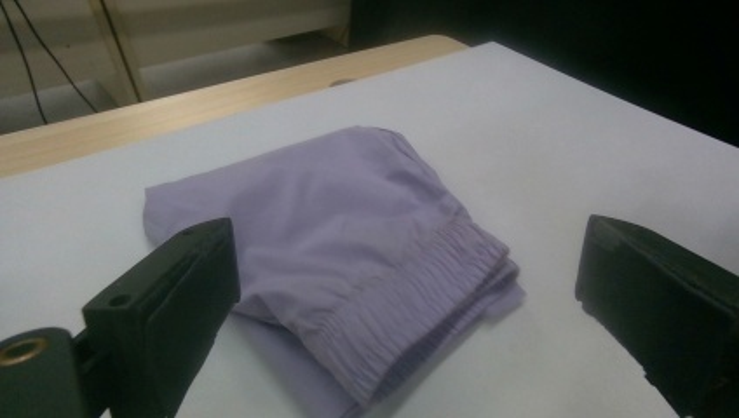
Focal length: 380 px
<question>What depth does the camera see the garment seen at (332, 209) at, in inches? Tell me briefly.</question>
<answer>Looks like 9.9 in.</answer>
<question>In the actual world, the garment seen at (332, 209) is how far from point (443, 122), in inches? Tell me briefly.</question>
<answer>Approximately 7.0 in.</answer>
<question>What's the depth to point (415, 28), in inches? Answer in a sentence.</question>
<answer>It's about 50.6 in away.</answer>
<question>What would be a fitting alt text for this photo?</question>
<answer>A folded light purple garment lies on a white tabletop between two dark gripper fingers.</answer>
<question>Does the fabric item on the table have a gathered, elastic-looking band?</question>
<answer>Yes, it does.</answer>
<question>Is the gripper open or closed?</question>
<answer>Open.</answer>
